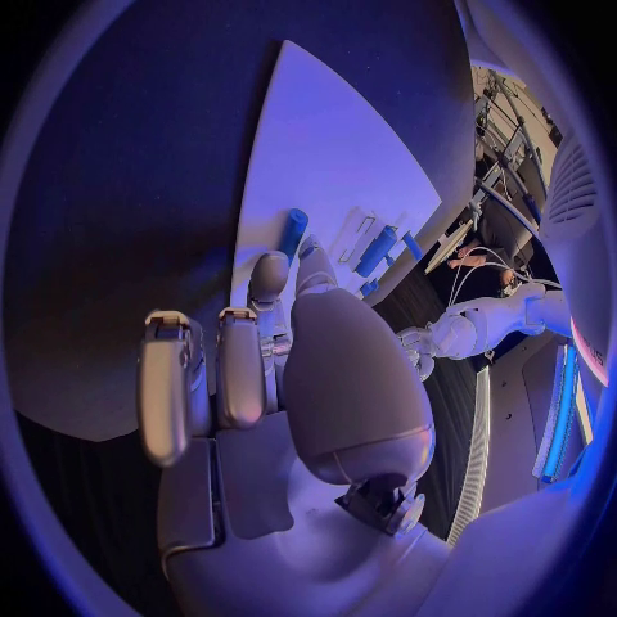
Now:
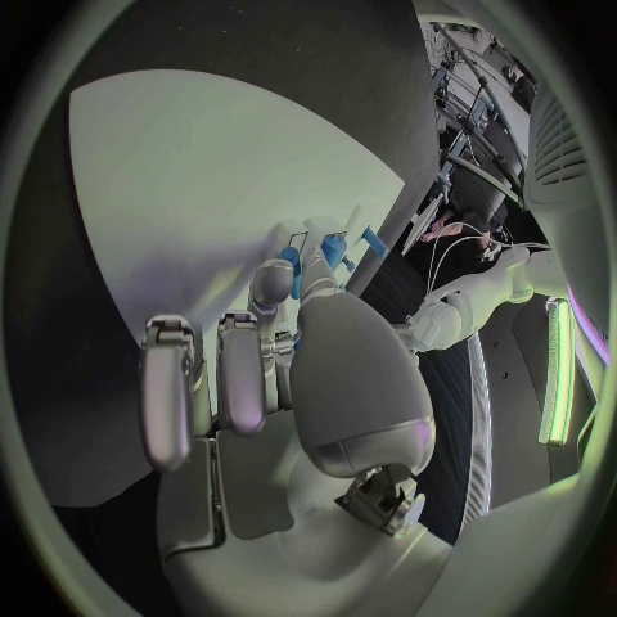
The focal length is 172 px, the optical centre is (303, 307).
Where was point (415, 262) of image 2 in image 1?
[436, 284]
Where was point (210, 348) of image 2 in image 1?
hidden
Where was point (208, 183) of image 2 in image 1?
[332, 157]
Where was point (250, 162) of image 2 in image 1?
[356, 154]
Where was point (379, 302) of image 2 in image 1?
[396, 313]
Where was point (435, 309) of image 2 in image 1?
[454, 320]
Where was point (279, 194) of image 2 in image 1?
[363, 183]
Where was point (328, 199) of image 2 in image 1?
[388, 198]
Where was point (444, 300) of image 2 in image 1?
[463, 314]
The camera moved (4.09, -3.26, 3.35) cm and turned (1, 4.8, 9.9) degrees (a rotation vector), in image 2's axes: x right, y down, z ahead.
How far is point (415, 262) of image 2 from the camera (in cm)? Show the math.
Same point in image 1: (436, 284)
Lens distortion: too large to triangulate
Estimated depth ≈ 216.9 cm
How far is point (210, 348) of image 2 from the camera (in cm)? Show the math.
Same point in image 1: hidden, so can't triangulate
Estimated depth ≈ 14.5 cm
